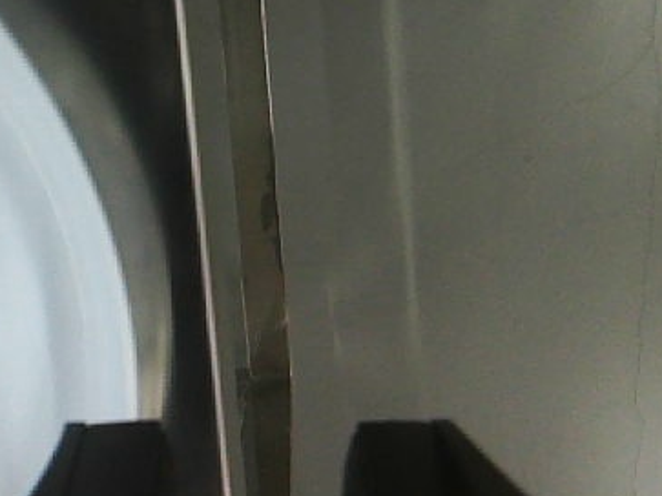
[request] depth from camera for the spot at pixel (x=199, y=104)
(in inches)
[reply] around 6.2 in
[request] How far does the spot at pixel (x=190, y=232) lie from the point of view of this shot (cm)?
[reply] around 15.7 cm
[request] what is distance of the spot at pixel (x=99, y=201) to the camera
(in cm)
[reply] around 15.3 cm
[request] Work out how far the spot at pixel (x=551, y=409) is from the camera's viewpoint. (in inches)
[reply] around 36.5 in
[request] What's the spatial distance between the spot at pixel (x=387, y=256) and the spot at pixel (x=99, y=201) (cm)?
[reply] around 77.3 cm
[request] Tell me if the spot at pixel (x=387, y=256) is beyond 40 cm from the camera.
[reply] yes
